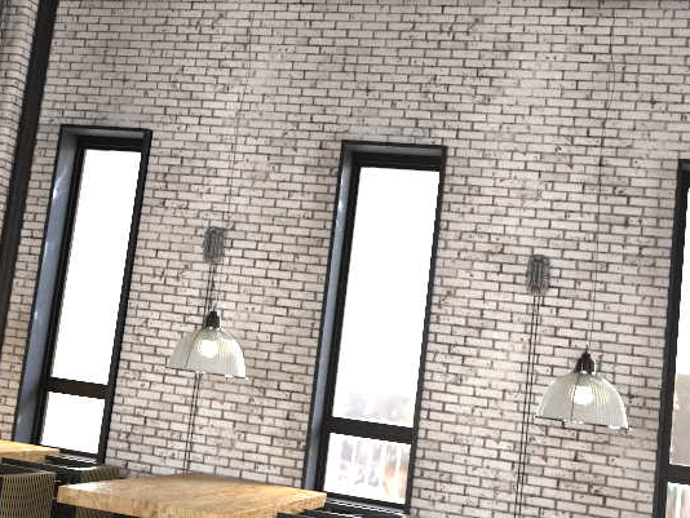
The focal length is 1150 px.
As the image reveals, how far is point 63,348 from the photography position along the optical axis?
9.43 m

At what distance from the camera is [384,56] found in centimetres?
880

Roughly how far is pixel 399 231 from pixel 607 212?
5.14 feet

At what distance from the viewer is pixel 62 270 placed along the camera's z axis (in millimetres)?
9474

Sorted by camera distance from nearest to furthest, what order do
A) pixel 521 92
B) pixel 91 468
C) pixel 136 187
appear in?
pixel 91 468, pixel 521 92, pixel 136 187

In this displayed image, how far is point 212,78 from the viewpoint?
9.10 meters

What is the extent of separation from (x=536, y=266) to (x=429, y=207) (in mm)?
1067

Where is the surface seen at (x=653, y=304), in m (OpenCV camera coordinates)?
(2.10, 0.30, 8.10)

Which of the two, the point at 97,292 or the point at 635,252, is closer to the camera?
the point at 635,252

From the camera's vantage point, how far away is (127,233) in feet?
31.0

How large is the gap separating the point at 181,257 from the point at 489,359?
8.20ft

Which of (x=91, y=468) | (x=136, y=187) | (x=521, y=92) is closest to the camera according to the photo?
(x=91, y=468)

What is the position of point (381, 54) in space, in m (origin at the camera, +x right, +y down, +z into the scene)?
(0.28, -1.57, 8.80)

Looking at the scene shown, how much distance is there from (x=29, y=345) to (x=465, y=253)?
140 inches

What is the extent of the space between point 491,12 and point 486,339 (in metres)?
2.44

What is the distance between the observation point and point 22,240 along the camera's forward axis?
9319mm

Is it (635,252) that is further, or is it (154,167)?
(154,167)

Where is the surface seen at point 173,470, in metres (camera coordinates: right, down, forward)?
(-1.31, 1.61, 8.74)

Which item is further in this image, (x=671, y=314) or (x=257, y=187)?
(x=257, y=187)

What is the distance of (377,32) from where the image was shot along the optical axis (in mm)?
8833

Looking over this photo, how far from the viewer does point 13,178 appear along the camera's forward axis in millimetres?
9321

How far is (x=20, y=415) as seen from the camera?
907 cm

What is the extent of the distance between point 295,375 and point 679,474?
274cm
